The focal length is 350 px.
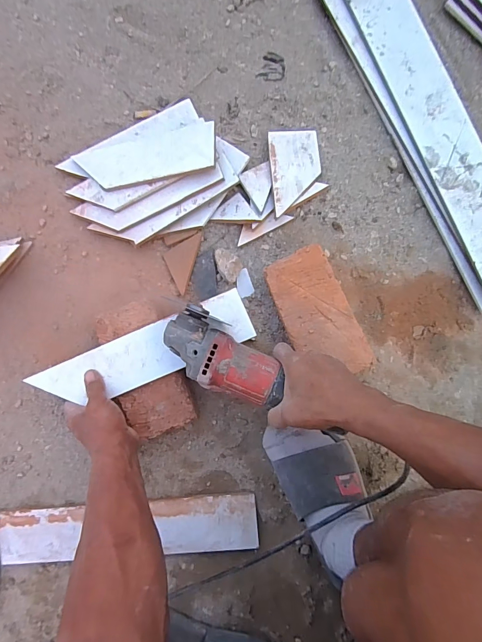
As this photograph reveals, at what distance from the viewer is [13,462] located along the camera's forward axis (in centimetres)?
55.2

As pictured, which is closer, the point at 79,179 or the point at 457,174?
the point at 457,174

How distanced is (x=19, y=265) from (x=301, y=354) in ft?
1.57

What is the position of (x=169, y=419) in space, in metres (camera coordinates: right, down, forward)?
(-0.098, 0.135, 0.485)

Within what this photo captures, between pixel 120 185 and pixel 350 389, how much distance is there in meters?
0.43

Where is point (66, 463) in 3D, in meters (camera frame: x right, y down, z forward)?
(-0.267, 0.218, 0.542)

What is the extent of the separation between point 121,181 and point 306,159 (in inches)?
10.79

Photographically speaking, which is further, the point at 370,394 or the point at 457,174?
the point at 457,174

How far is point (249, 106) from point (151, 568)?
61.4 centimetres

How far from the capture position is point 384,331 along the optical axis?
1.708ft

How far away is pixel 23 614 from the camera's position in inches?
20.67

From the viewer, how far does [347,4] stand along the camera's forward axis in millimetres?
503

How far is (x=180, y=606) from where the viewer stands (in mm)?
494

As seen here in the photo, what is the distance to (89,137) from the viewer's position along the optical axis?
58.2 centimetres

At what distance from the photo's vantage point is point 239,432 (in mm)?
527

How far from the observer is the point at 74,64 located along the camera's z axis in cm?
57.8

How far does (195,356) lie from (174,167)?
27.0cm

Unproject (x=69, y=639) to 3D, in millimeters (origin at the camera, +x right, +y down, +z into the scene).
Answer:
(-133, 247, 274)

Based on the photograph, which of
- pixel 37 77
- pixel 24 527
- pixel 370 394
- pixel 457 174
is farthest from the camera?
pixel 37 77

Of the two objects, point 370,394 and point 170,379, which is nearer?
point 370,394

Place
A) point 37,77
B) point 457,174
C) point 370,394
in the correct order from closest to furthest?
point 370,394, point 457,174, point 37,77

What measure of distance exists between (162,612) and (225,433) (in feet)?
0.79

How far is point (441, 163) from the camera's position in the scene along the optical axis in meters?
0.48
